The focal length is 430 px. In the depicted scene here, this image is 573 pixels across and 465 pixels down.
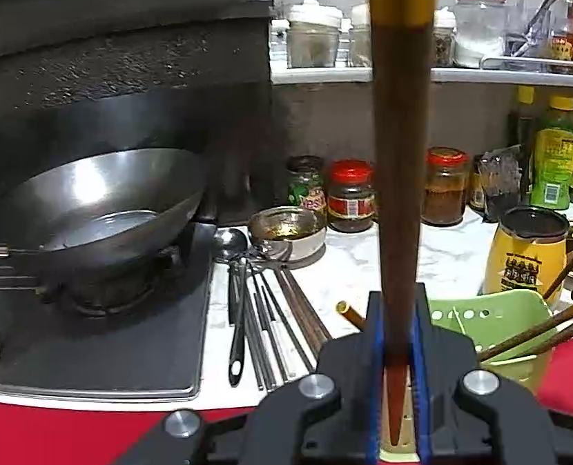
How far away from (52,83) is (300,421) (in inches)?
31.17

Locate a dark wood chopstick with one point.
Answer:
[401,123]

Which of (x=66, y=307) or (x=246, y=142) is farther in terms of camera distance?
(x=246, y=142)

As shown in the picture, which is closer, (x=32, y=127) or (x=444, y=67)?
(x=444, y=67)

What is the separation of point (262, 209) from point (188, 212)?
26.8 centimetres

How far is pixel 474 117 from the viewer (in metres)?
0.735

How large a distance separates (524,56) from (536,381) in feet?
1.860

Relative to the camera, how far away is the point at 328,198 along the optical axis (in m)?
0.736

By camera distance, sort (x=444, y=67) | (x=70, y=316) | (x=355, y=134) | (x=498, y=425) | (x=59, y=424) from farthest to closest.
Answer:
(x=355, y=134)
(x=444, y=67)
(x=70, y=316)
(x=59, y=424)
(x=498, y=425)

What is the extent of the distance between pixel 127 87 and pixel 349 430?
2.400 ft

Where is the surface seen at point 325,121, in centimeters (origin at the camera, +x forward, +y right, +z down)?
(73.3, 6.5, -19.5)

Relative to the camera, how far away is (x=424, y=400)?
7.6cm

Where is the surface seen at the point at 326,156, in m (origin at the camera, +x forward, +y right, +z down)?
(0.761, 0.072, -0.136)

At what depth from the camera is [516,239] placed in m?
0.427

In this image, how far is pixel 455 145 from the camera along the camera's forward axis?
2.490 ft

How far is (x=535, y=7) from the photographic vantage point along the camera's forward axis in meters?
0.555

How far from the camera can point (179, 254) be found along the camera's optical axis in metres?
0.609

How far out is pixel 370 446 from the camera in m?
0.068
